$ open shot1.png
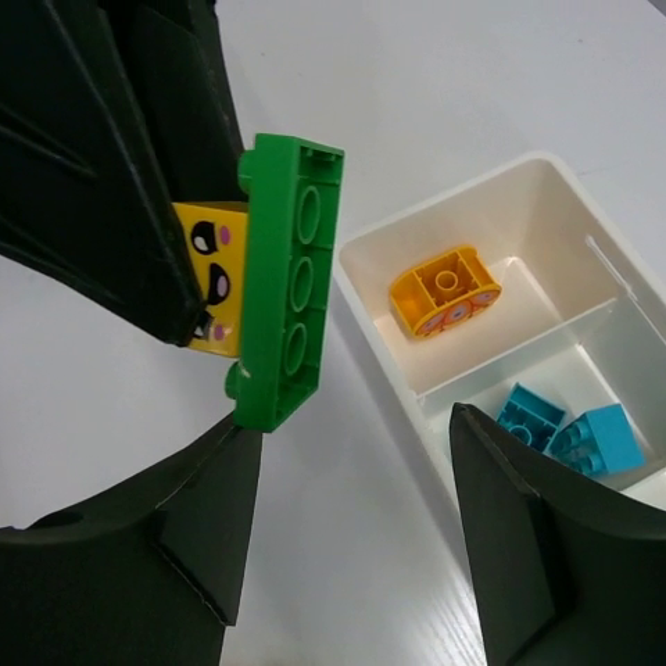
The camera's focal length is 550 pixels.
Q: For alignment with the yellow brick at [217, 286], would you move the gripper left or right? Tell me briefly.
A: Left!
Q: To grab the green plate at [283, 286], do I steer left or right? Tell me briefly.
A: The answer is left.
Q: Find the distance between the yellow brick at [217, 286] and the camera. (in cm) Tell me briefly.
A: It's roughly 11 centimetres from the lens.
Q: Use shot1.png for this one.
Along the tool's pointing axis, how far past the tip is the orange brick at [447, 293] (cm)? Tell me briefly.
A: Around 15 centimetres forward.
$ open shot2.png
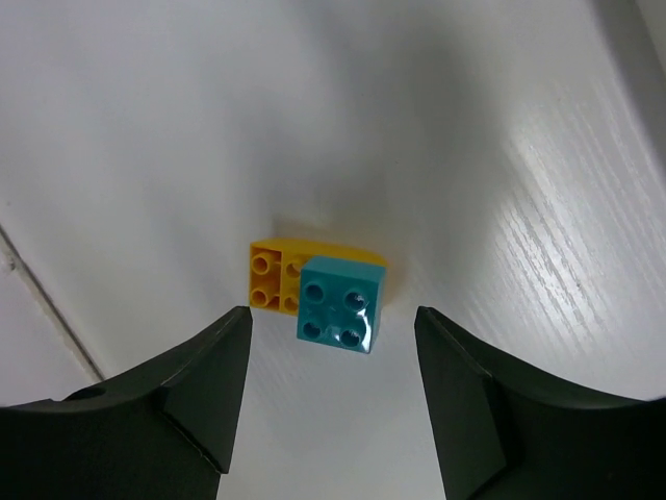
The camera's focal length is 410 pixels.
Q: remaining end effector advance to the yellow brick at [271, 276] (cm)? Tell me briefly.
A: Around 3 centimetres to go.
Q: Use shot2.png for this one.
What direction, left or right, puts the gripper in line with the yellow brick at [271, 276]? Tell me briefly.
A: Left, as far as I can tell.
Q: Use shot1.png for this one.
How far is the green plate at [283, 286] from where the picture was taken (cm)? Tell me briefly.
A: 11 centimetres, roughly.
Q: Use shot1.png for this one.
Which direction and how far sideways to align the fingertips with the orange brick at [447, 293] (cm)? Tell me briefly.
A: It's 5 centimetres to the right.
